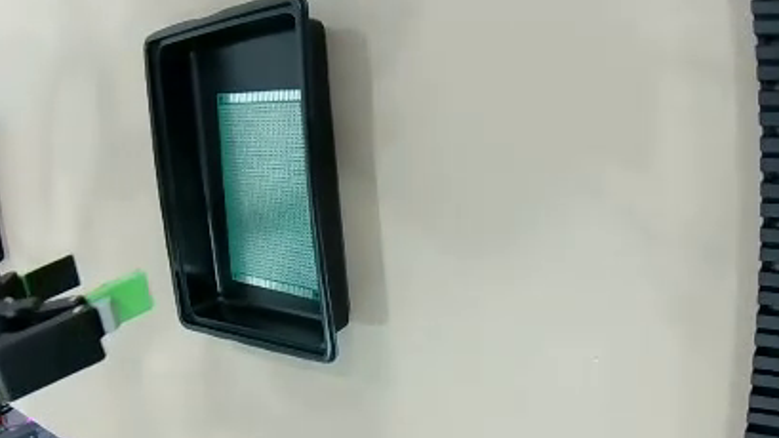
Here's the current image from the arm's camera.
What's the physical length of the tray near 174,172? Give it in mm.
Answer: 192 mm
